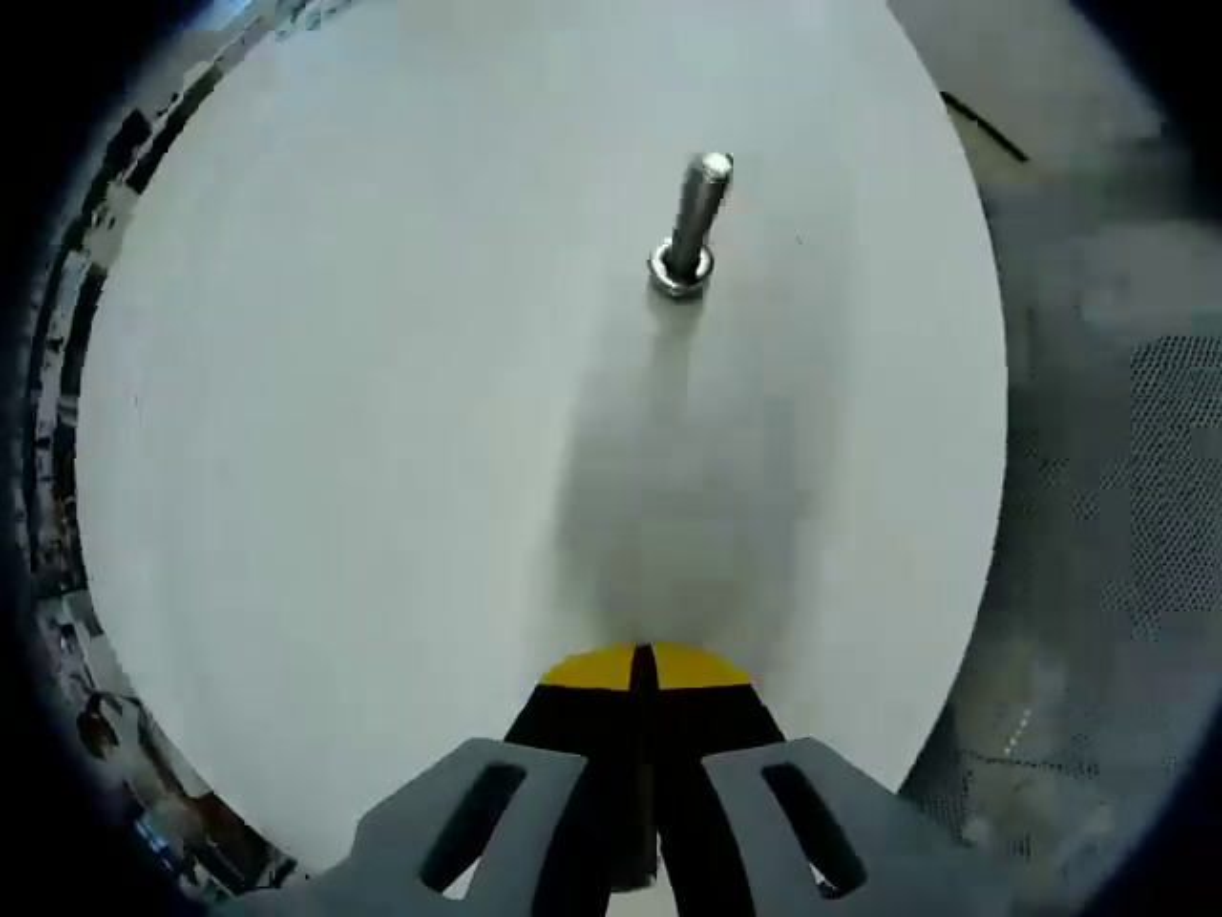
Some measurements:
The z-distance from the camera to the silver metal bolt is 0.114 m.
